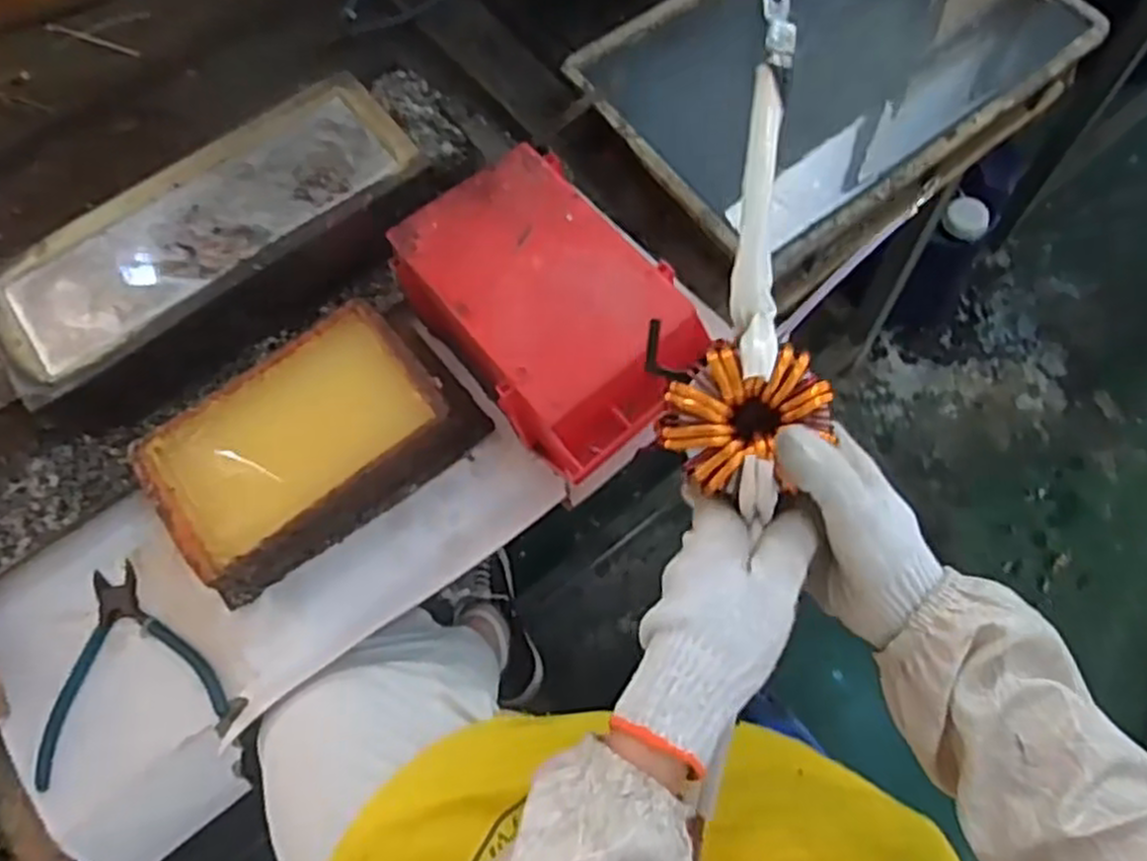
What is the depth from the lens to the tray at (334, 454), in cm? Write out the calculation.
Edges: (174, 544), (441, 363)
Actual span across the line of sight ≈ 24.7 cm
Span in pixels = √((441 − 174)² + (544 − 363)²) = 323 px
Focal length ≈ 780 px
Depth = focal length × actual span / span in pixels = 780 × 24.7 / 323 = 59.6 cm
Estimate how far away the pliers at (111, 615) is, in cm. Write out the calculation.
Edges: (32, 771), (246, 702)
Actual span across the line of sight ≈ 16.1 cm
Span in pixels = √((246 − 32)² + (771 − 702)²) = 225 px
Depth = focal length × actual span / span in pixels = 780 × 16.1 / 225 = 55.8 cm
